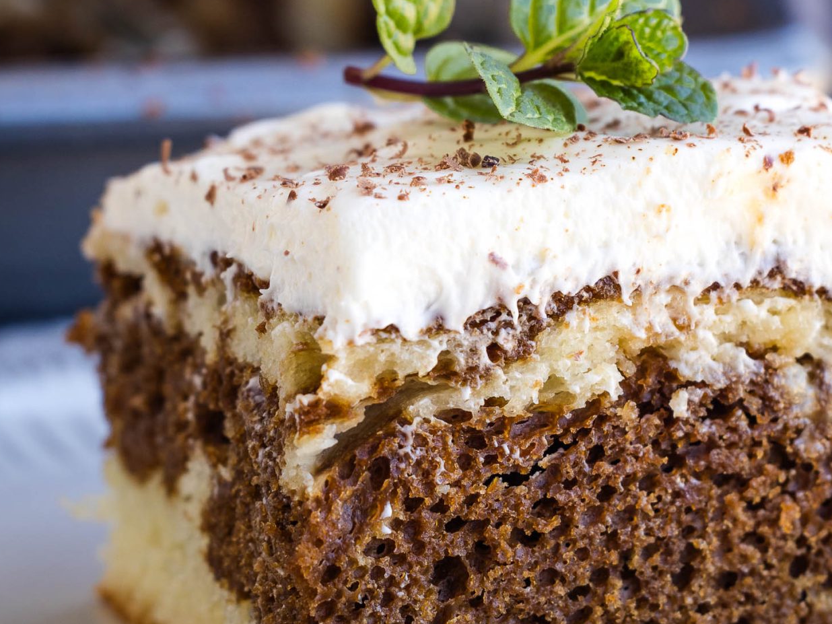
What is the distance between the camera and the mint sprig located at column 549, row 27? Reply in plain English.
Close to 29.8 centimetres.

distance camera the slice of cake located at column 520, row 423
Reply in plain English.
27.8 centimetres or so.

In this picture, how far from the camera is the mint stem located at column 440, row 85? Reply in plain English.
The mint stem located at column 440, row 85 sits about 29.5 centimetres away.

